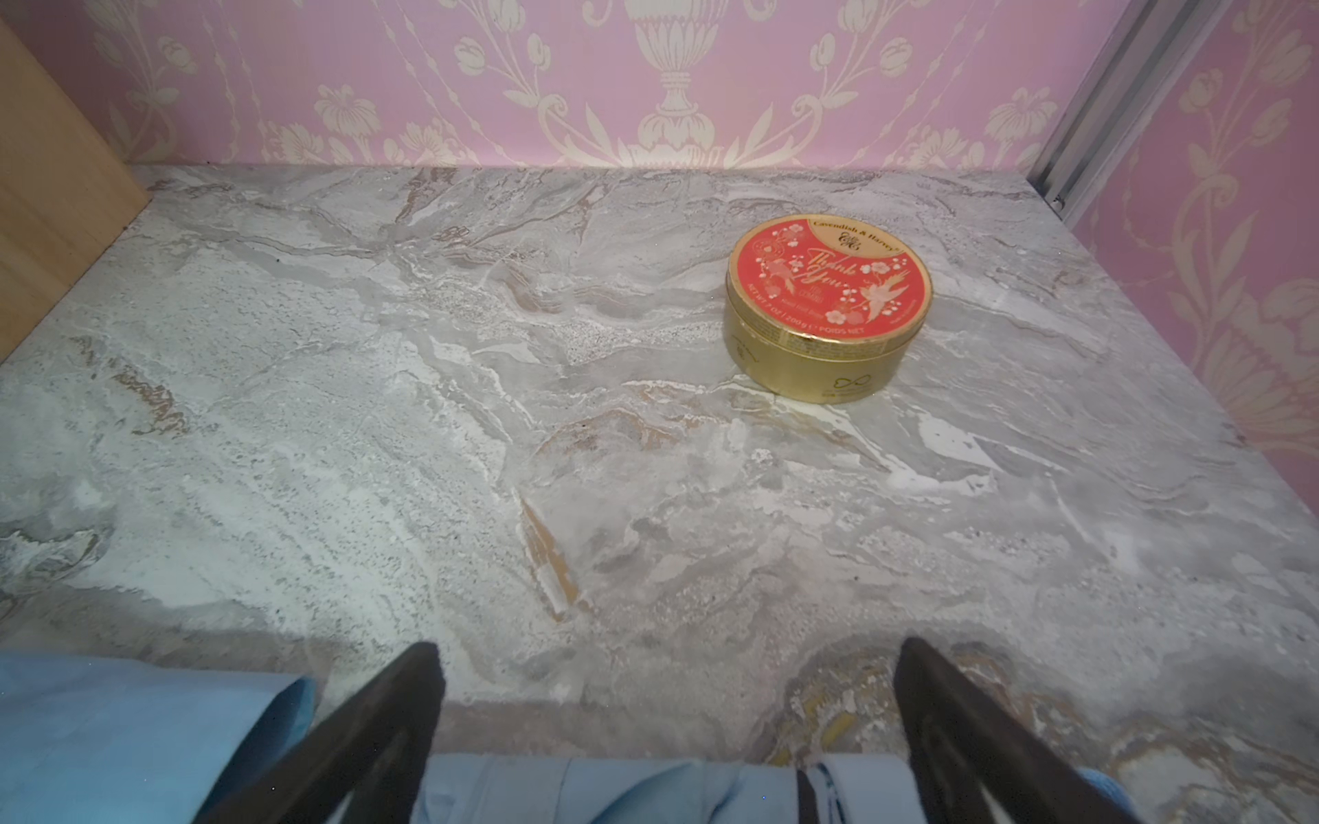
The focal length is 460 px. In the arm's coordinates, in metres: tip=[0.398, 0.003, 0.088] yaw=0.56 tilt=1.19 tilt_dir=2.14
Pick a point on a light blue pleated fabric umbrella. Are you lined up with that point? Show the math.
Light blue pleated fabric umbrella: at (643, 792)
Spot straight below the gripper: (663, 733)
Error right in the picture: about -0.004 m
Error up in the picture: about -0.016 m
Picture right, in the arm's axes = (cos(yaw), sin(yaw)) = (cos(0.56), sin(0.56)) = (0.847, 0.531)
Picture up, in the arm's axes = (-sin(yaw), cos(yaw)) = (-0.531, 0.847)
Move = error right * picture right + error up * picture up = -0.004 * (0.847, 0.531) + (-0.016) * (-0.531, 0.847) = (0.005, -0.016) m
New position = tip + move = (0.398, 0.003) + (0.005, -0.016) = (0.403, -0.013) m
Length of the move = sqrt(0.005^2 + (-0.016)^2) = 0.017 m
Lined up (within 0.02 m)? 0.017 < 0.02, so yes
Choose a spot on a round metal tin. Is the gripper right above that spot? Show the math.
Round metal tin: at (828, 306)
Spot straight below the gripper: (663, 733)
Error right in the picture: about 0.076 m
Error up in the picture: about 0.149 m
Picture right, in the arm's axes = (cos(yaw), sin(yaw)) = (cos(0.56), sin(0.56)) = (0.847, 0.531)
Picture up, in the arm's axes = (-sin(yaw), cos(yaw)) = (-0.531, 0.847)
Move = error right * picture right + error up * picture up = 0.076 * (0.847, 0.531) + 0.149 * (-0.531, 0.847) = (-0.015, 0.167) m
New position = tip + move = (0.398, 0.003) + (-0.015, 0.167) = (0.383, 0.170) m
Length of the move = sqrt((-0.015)^2 + 0.167^2) = 0.168 m
Lined up (within 0.02 m)? 0.168 >= 0.02, so no
